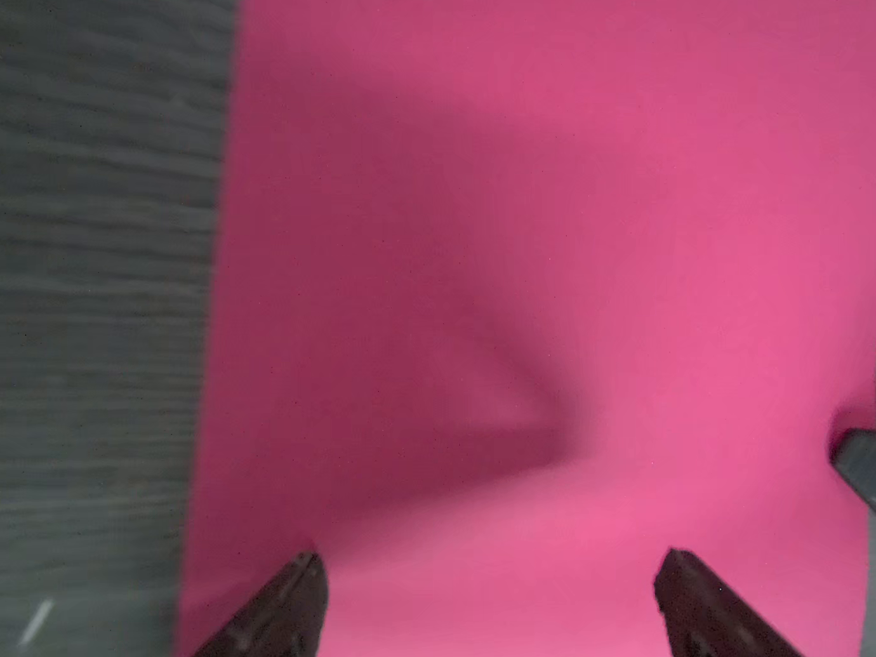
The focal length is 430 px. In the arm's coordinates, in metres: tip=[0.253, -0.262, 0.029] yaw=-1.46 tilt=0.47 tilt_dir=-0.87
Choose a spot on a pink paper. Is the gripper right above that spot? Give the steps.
Pink paper: at (577, 191)
Spot straight below the gripper: (461, 539)
Gap right in the image: about 0.027 m
Gap up in the image: about 0.079 m
Image right, in the arm's axes = (cos(yaw), sin(yaw)) = (cos(-1.46), sin(-1.46)) = (0.111, -0.994)
Image up, in the arm's axes = (-sin(yaw), cos(yaw)) = (0.994, 0.111)
Move = gap right * image right + gap up * image up = 0.027 * (0.111, -0.994) + 0.079 * (0.994, 0.111) = (0.082, -0.018) m
Goal = tip + move = (0.253, -0.262) + (0.082, -0.018) = (0.335, -0.280) m
Length of the move = sqrt(0.082^2 + (-0.018)^2) = 0.084 m
Lined up (within 0.02 m)? 0.084 >= 0.02, so no
